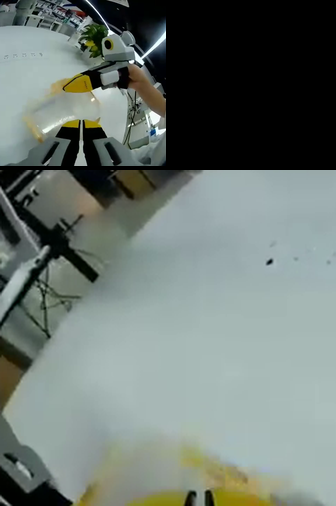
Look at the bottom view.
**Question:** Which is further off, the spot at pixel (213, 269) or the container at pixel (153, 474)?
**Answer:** The spot at pixel (213, 269).

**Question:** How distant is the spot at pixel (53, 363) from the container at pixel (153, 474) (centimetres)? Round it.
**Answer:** 40 centimetres.

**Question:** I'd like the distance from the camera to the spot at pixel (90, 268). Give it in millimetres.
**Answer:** 898 millimetres.

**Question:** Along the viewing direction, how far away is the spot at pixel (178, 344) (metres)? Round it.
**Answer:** 0.35 metres.

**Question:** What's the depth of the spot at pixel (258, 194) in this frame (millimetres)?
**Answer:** 472 millimetres.

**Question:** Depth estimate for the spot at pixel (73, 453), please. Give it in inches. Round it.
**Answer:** 14 inches.

